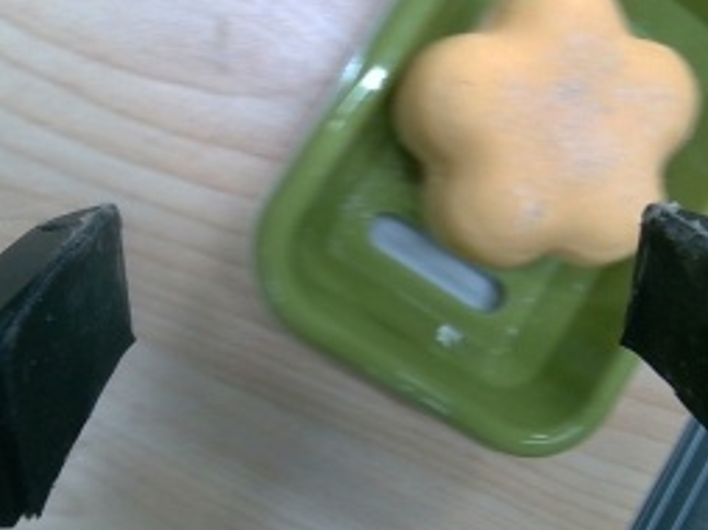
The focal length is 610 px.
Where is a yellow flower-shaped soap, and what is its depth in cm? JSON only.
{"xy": [547, 101], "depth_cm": 13.1}
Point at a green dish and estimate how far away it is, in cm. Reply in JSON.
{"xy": [519, 375], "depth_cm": 16.4}
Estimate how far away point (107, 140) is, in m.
0.154
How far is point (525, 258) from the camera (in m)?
0.136
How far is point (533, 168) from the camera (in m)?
0.131
